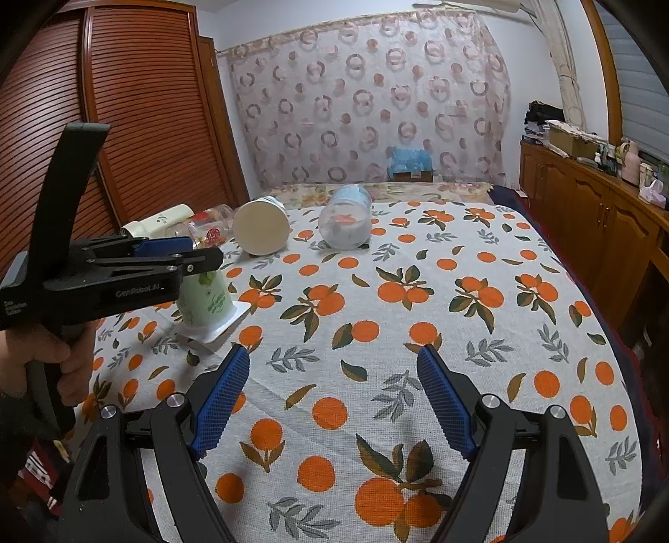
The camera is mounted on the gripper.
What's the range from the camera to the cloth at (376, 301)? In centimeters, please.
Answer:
21.4 centimeters
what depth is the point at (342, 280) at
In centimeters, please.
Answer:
24.6 centimeters
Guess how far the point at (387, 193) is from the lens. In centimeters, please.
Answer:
124.7 centimeters
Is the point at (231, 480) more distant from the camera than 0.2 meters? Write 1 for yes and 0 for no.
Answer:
0
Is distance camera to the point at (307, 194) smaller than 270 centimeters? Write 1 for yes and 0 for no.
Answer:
1
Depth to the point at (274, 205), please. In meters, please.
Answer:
0.289 meters
